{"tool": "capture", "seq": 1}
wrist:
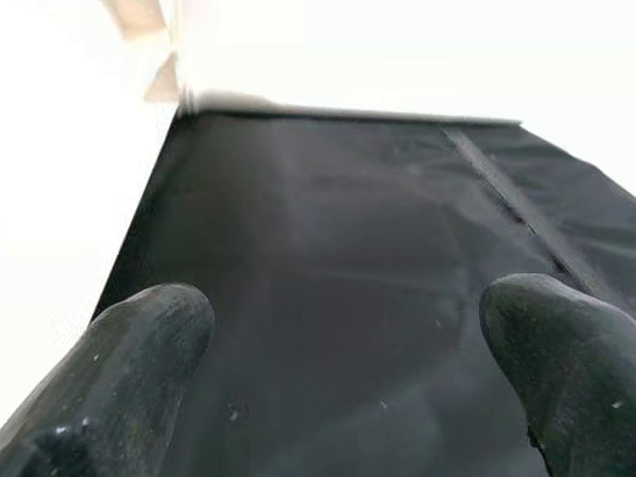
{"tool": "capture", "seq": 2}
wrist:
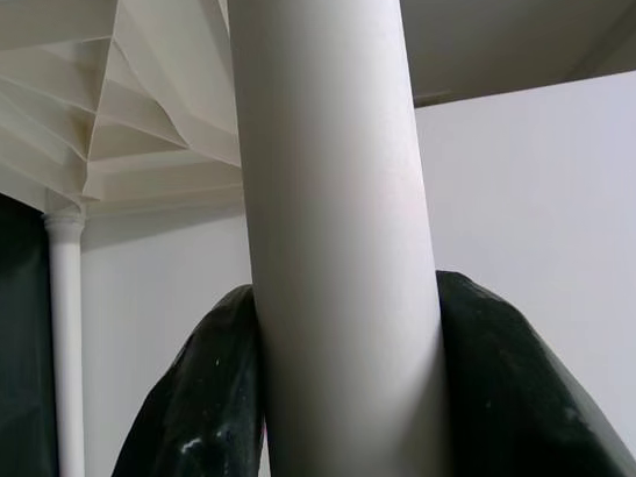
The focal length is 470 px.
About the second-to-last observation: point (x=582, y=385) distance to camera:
0.068 m
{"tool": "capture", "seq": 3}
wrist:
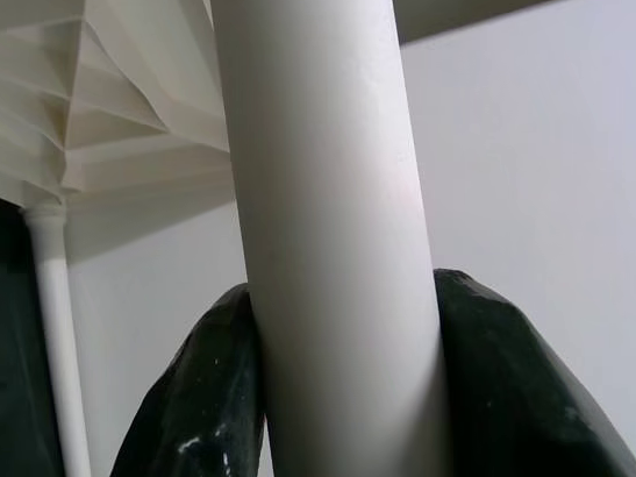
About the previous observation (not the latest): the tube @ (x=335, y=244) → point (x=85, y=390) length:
0.641 m
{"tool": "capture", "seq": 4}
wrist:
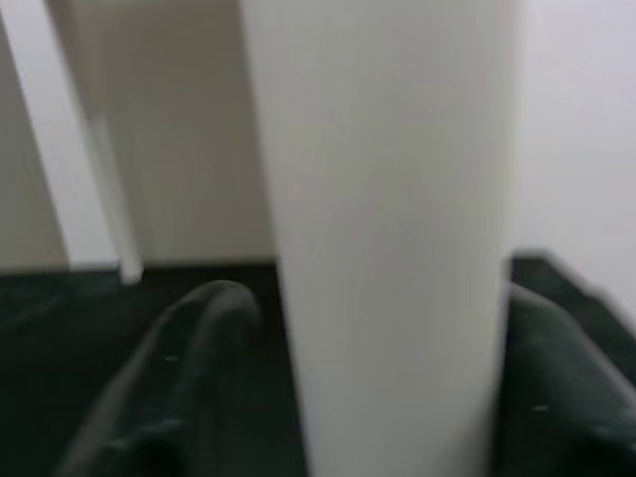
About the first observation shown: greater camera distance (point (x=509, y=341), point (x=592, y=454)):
Point (x=509, y=341)
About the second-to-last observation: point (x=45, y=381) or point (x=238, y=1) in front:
Point (x=238, y=1)
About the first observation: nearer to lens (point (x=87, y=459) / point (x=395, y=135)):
Point (x=87, y=459)
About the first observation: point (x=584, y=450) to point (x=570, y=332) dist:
0.017 m
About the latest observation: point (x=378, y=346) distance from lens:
0.064 m
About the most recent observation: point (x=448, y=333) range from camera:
0.063 m
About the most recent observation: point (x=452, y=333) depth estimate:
0.063 m
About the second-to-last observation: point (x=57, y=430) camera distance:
0.512 m
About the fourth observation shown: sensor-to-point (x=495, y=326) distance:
0.065 m
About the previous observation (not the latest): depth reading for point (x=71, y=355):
0.537 m
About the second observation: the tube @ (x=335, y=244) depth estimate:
0.071 m
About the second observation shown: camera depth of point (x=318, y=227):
0.072 m
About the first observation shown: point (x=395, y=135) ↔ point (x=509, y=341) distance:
0.403 m
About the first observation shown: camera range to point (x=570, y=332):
0.073 m
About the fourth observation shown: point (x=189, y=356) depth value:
0.064 m
